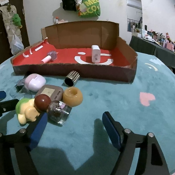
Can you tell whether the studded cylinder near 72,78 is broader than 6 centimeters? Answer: No
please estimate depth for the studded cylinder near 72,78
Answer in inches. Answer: 7.1
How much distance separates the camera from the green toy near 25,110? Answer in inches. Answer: 4.5
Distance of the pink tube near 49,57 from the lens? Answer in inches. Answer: 11.2
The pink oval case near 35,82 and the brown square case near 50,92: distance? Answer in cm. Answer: 4.5
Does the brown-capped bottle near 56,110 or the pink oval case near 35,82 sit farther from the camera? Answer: pink oval case
